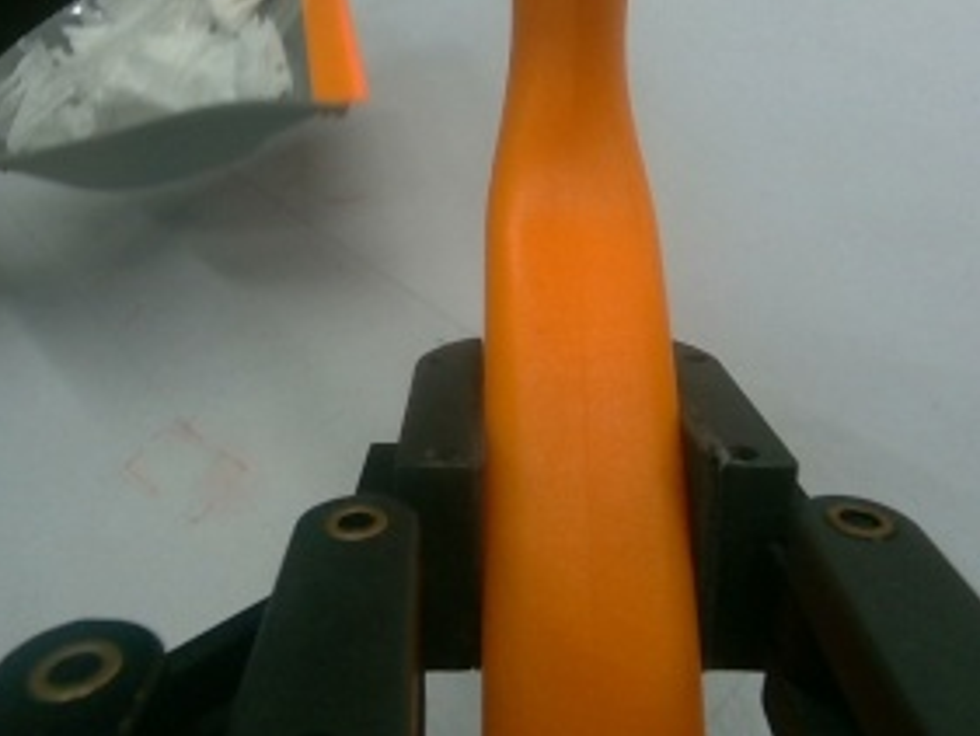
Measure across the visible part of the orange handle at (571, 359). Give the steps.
Actual size ≈ 2.1 cm
Edges: (488, 362), (669, 357)
Apparent size = √((669 − 488)² + (362 − 357)²) = 181 px
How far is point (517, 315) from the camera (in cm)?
9.2
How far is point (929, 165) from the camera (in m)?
0.272
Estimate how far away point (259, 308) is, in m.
0.301
